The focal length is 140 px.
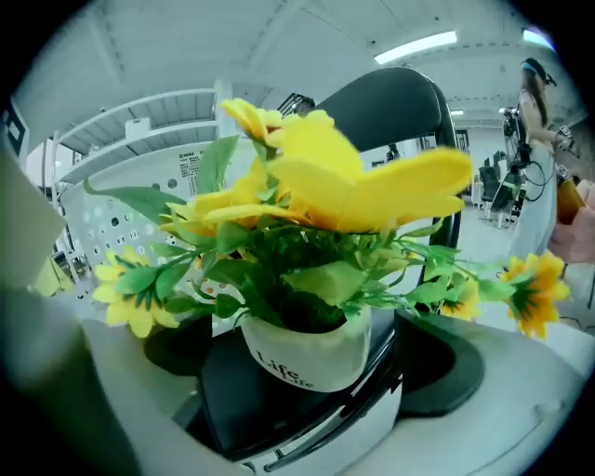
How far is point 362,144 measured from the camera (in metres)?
0.161

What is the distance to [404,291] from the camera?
2.233ft

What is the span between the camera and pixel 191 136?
103.6 cm

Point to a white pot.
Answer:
(302,350)

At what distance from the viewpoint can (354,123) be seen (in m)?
0.170

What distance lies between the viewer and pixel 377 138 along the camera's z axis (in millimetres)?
138

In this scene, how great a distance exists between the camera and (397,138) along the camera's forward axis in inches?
4.56
